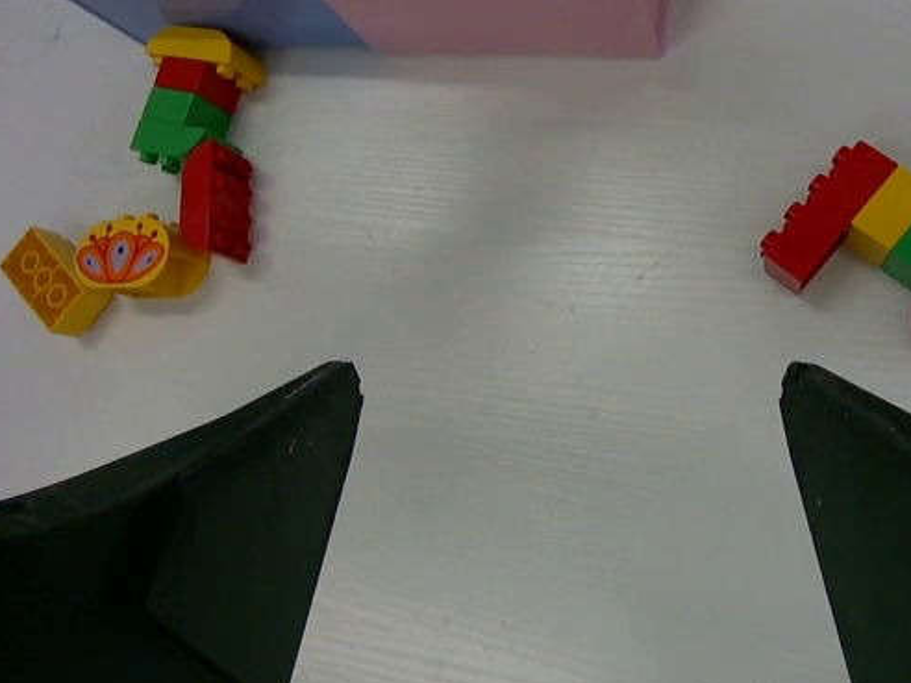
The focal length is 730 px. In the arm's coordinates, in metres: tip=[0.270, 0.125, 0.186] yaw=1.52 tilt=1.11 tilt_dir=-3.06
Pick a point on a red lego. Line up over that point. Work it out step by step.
Red lego: pixel (215, 176)
Where the gripper would land: (678, 420)
Gap right in the image ≈ -0.239 m
Gap up in the image ≈ 0.129 m
Image right, in the arm's axes = (cos(yaw), sin(yaw)) = (cos(1.52), sin(1.52)) = (0.051, 0.999)
Image up, in the arm's axes = (-sin(yaw), cos(yaw)) = (-0.999, 0.051)
Move = gap right × image right + gap up × image up = -0.239 × (0.051, 0.999) + 0.129 × (-0.999, 0.051) = (-0.141, -0.232) m
Goal = tip + move = (0.270, 0.125) + (-0.141, -0.232) = (0.129, -0.107) m
Length of the move = √((-0.141)² + (-0.232)²) = 0.271 m
Lined up before moving (within 0.02 m)? 0.271 ≥ 0.02, so no
